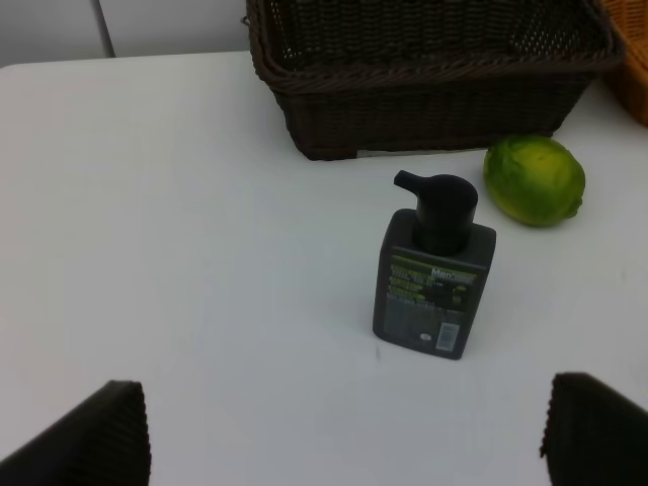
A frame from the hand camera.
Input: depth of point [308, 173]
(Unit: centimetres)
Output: Depth: 53 cm.
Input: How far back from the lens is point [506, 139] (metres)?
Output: Approximately 0.49 m.
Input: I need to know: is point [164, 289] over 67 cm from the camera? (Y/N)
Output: N
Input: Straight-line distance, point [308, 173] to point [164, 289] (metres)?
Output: Best guess: 0.16 m.
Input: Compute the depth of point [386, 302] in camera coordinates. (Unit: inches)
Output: Maybe 15 in.
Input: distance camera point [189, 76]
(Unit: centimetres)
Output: I'd estimate 61 cm.
